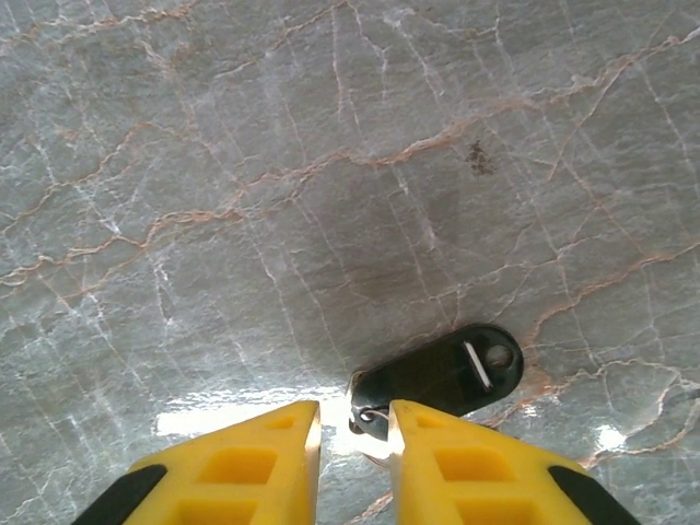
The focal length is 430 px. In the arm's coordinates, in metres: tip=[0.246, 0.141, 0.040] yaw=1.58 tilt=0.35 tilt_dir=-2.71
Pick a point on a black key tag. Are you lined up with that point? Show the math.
Black key tag: at (465, 371)
Where the gripper would land: (368, 375)
Error right in the image ~ 0.026 m
Error up in the image ~ 0.003 m
Image right, in the arm's axes = (cos(yaw), sin(yaw)) = (cos(1.58), sin(1.58)) = (-0.009, 1.000)
Image up, in the arm's axes = (-sin(yaw), cos(yaw)) = (-1.000, -0.009)
Move = error right * image right + error up * image up = 0.026 * (-0.009, 1.000) + 0.003 * (-1.000, -0.009) = (-0.003, 0.026) m
Goal = tip + move = (0.246, 0.141) + (-0.003, 0.026) = (0.243, 0.167) m
Distance to move = sqrt((-0.003)**2 + 0.026**2) = 0.026 m
Lined up (within 0.02 m)? 0.026 >= 0.02, so no
